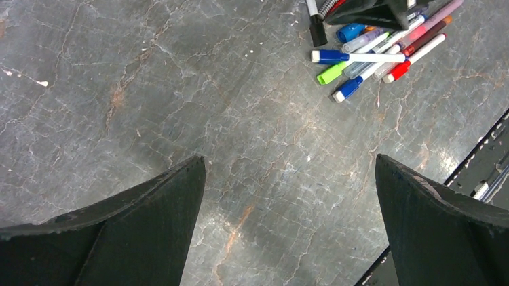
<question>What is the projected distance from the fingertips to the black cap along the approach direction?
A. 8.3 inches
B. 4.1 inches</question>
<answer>A.</answer>
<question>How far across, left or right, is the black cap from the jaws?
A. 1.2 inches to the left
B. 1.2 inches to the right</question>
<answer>B.</answer>
